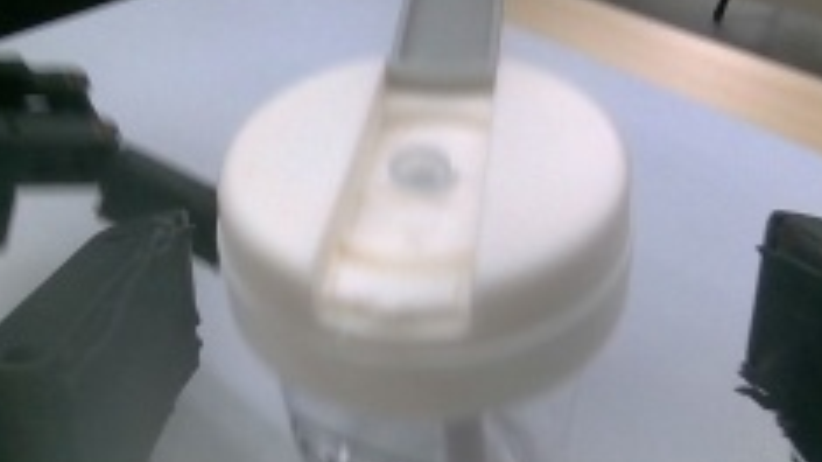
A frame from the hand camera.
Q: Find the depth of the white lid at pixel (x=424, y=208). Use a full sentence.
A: Seen from the camera, the white lid at pixel (x=424, y=208) lies at a depth of 13.2 cm.
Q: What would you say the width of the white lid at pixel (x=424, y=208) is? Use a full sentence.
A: The white lid at pixel (x=424, y=208) has a width of 7.1 cm.
